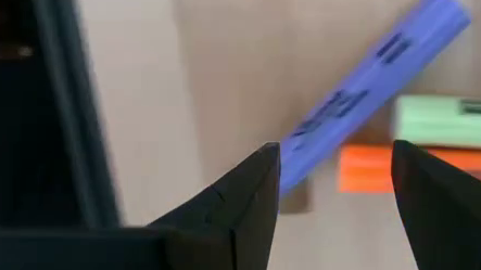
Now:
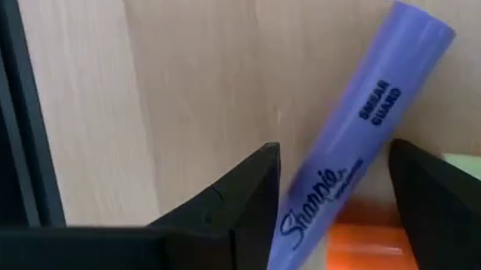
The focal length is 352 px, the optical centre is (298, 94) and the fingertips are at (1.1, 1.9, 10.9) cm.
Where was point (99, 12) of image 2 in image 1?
[151, 6]
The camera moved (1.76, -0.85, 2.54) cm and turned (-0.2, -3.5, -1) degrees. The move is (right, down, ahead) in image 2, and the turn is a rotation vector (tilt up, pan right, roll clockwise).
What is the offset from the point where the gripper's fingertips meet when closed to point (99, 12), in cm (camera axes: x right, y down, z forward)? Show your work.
Same point in image 1: (151, 6)
Lens distortion: small
Without the rotation = (151, 6) rotated by (0.2, 3.5, 1) degrees = (177, 4)
Disparity in x = 177 - 99 = 78 px
Pixels from centre = 177 - 298 = -121 px
Depth = (focal length * move right - pixels from centre * move ahead) / disparity = (352 * 1.76 - (-121) * 2.54) / 78 = (619.52 - (-307.34)) / 78 = 926.86 / 78 = 11.9 cm
Right of the camera = (x - centre x) * depth / focal length = (99 - 298) * 11.9 / 352 = -6.7 cm
Down from the camera = (y - centre y) * depth / focal length = (12 - 94) * 11.9 / 352 = -2.8 cm
From the fingertips = (right, down, depth) - fingertips = (-6.7, -2.8, 11.9) - (1.1, 1.9, 10.9) = (-7.8, -4.7, 1.0) cm
Between the fingers? no
